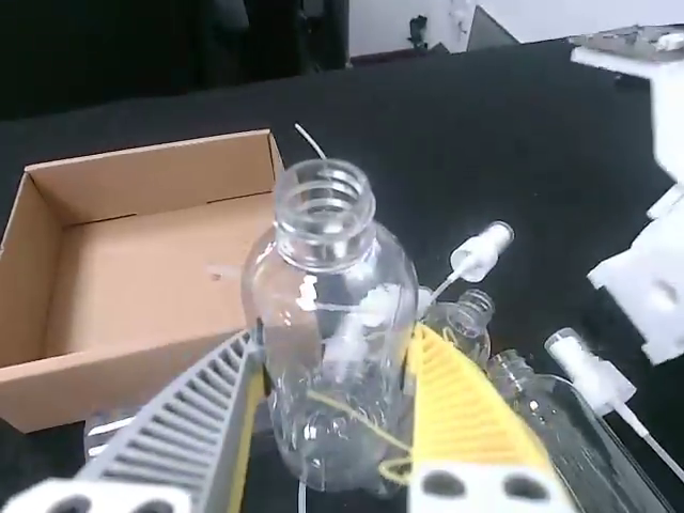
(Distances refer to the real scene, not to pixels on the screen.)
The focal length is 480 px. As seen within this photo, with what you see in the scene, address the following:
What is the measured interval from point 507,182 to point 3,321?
394 millimetres

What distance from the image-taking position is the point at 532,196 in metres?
0.397

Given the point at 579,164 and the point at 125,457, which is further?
the point at 579,164

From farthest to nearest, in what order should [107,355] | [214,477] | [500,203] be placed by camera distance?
[500,203] → [107,355] → [214,477]

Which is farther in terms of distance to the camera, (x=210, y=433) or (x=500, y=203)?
(x=500, y=203)

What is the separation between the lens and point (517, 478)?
0.077 m

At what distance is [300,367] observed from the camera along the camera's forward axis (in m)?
0.115

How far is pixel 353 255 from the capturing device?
0.100 m

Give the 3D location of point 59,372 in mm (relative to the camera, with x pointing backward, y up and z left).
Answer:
(-279, -65, 163)

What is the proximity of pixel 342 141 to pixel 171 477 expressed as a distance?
467mm

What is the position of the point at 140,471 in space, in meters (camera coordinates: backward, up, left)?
(-0.082, -0.036, 0.034)

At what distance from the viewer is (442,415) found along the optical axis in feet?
0.321

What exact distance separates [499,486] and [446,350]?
46 mm

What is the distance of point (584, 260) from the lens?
1.117 feet

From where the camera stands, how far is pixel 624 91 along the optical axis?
0.493 metres

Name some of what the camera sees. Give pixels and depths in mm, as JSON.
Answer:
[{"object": "held bottle", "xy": [326, 278], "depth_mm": 102}]

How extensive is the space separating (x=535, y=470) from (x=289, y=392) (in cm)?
6.4

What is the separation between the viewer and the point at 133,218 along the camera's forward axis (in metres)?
0.459
